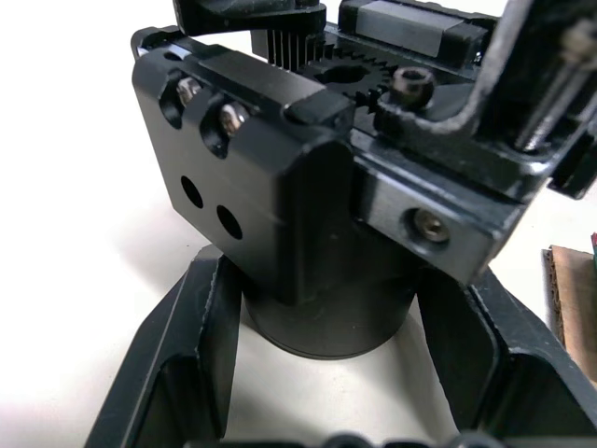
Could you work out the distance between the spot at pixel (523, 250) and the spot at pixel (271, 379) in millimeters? 87
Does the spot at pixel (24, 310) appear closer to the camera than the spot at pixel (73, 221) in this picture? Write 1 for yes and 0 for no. 1
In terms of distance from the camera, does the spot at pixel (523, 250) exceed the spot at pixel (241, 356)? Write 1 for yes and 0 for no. 1
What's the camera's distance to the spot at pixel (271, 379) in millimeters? 87
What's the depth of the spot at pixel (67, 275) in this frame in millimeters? 106
